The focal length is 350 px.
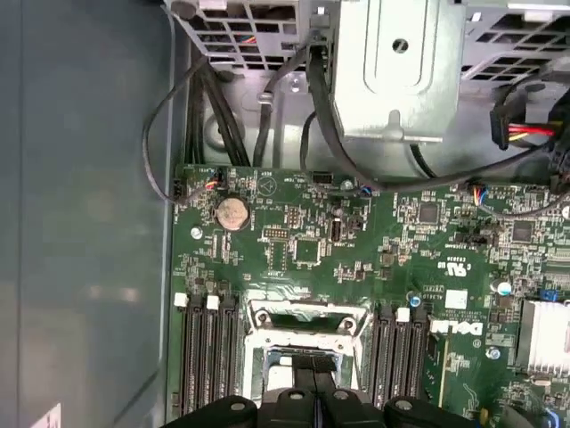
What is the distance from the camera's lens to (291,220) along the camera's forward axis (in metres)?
0.225

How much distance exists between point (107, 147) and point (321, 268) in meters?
0.139

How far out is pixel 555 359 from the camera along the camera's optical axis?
0.212 meters

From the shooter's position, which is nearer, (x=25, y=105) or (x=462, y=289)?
(x=25, y=105)

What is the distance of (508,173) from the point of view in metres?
0.225

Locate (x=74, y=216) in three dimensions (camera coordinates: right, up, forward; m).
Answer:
(-0.081, 0.001, 0.135)

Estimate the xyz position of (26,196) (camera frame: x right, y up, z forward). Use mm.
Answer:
(-82, 7, 111)

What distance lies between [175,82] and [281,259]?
0.130m

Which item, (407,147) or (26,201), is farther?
(407,147)

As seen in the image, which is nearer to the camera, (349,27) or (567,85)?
(349,27)

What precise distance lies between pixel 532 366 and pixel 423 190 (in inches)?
4.97

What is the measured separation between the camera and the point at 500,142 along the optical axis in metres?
0.184

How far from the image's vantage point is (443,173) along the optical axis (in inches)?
9.03

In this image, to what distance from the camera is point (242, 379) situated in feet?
0.763

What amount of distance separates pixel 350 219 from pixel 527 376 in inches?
5.93

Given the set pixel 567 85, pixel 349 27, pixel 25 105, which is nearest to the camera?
pixel 25 105

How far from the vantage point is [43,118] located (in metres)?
0.116

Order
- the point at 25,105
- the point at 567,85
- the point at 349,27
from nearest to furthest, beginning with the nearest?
the point at 25,105
the point at 349,27
the point at 567,85

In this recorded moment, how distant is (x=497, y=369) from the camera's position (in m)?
0.223

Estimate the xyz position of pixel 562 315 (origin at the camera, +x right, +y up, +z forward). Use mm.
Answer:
(167, -58, 209)

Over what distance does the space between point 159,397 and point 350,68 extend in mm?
229

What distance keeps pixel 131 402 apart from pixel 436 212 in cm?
21.0

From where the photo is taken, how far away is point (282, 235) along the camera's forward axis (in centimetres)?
22.6
